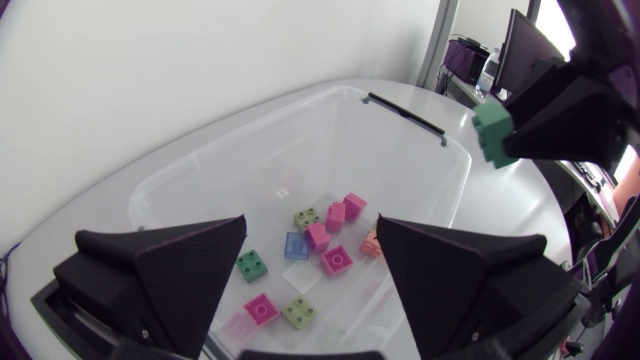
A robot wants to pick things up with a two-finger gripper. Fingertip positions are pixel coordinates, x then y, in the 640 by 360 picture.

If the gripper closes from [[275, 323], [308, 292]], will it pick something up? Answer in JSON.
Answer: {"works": false, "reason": "blocked"}

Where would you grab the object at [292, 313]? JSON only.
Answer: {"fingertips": [[283, 296], [315, 330]]}

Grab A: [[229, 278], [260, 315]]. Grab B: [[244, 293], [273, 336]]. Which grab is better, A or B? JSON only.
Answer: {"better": "B", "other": "finger_hits_object"}

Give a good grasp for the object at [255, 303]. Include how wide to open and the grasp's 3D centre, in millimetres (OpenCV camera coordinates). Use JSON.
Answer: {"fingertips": [[246, 285], [279, 339]], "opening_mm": 81, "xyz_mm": [-58, 179, 225]}

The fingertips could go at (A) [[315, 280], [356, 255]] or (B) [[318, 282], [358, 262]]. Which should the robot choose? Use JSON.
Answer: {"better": "A", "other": "blocked"}

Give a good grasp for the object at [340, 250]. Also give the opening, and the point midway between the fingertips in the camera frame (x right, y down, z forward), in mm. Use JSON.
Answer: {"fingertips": [[314, 273], [352, 255]], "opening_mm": 60, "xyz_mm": [32, 136, 282]}

